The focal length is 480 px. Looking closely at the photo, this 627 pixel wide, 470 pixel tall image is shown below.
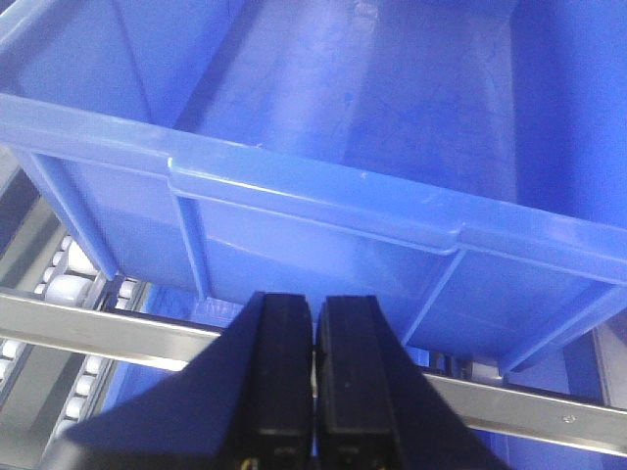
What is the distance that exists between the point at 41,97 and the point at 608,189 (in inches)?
12.59

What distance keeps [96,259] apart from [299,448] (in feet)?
0.910

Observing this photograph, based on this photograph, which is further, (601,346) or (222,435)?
(601,346)

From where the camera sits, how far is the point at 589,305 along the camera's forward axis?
0.735 feet

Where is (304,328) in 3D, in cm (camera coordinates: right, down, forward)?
(0.1, 2.5, 10.3)

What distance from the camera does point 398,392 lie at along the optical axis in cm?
8.2

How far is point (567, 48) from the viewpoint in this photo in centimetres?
39.0

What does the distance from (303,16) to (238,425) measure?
0.546 m

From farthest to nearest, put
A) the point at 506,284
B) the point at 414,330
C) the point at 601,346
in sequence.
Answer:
the point at 601,346 → the point at 414,330 → the point at 506,284

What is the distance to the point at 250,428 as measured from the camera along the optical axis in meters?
0.074

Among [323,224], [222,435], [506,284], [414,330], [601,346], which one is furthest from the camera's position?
[601,346]

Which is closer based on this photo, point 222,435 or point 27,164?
point 222,435

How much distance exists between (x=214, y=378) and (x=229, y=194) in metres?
0.124

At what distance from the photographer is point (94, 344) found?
0.354 m

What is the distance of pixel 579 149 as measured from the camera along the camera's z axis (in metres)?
0.331

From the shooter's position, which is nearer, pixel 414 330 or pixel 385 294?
pixel 385 294

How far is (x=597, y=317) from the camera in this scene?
0.785ft

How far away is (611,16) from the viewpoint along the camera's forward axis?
0.324 metres

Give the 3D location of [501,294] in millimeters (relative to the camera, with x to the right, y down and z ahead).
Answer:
(100, 41, 243)

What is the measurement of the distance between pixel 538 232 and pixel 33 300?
0.299 metres

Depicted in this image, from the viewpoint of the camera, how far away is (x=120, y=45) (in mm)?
323

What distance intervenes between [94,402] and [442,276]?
78.4 centimetres

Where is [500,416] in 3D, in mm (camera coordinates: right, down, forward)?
(132, 136, 323)
